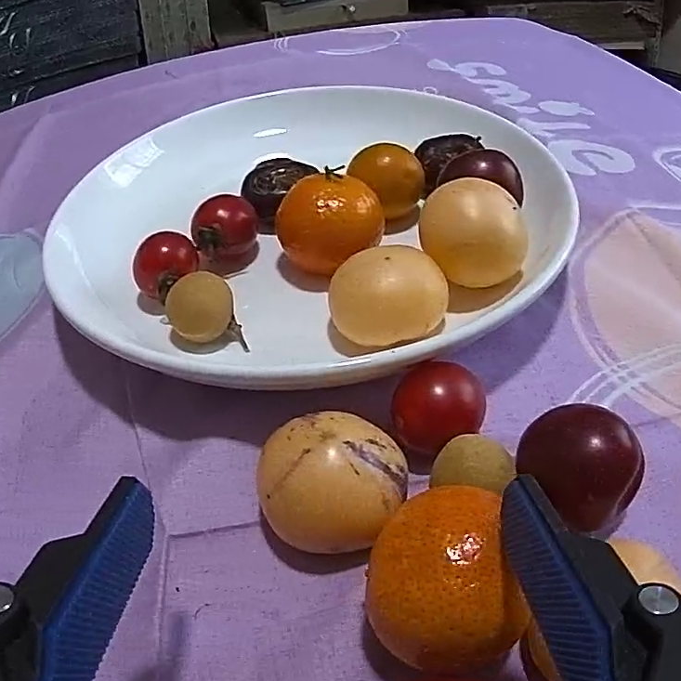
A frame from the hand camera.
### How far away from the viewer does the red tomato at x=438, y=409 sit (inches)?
7.0

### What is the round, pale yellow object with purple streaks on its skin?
A streaked yellow fruit

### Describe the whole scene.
A white plate holding small round fruits in red, orange, pale yellow and dark colours sits on a table with a purple patterned cloth. More fruits of similar kinds lie on the cloth in front of it. Two gripper fingers with blue ribbed pads reach in from the bottom corners.

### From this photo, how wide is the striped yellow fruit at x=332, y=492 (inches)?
1.7

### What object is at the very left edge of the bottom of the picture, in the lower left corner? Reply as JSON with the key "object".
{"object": "gripper finger"}

